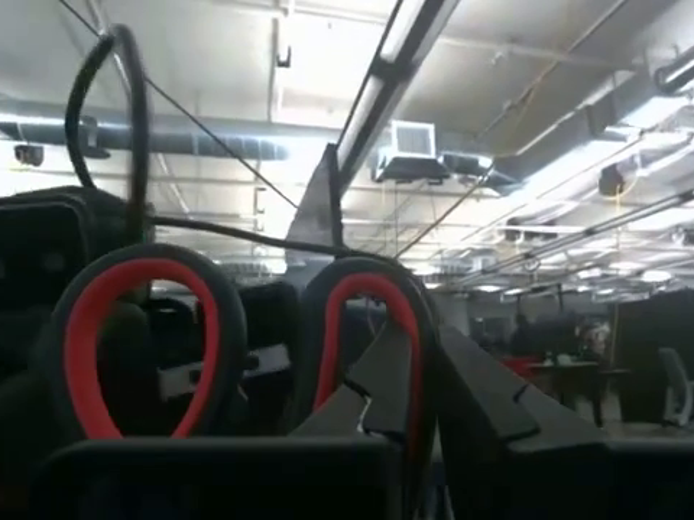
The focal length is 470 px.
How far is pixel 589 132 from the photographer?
12.023 feet

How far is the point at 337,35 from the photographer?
2855 mm

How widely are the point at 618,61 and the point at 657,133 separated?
0.91 meters

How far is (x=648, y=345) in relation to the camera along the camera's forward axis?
163.09 inches

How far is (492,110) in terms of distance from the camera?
361.9 centimetres

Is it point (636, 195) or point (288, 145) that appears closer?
point (288, 145)

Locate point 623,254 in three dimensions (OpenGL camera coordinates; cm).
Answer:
(277.2, 5.1, -451.2)

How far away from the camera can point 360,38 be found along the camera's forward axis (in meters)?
2.87

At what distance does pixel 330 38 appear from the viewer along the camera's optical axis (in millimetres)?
2884

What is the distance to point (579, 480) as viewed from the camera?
1.59 inches

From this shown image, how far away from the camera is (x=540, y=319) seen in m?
4.62

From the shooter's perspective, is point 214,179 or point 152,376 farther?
point 214,179

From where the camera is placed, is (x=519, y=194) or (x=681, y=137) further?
(x=519, y=194)

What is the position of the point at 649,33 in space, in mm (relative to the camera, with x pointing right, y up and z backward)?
(1920, 1435, -2837)

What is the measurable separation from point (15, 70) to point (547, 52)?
342.5cm

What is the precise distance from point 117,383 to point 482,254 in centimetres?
501.6

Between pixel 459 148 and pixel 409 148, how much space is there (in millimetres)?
490
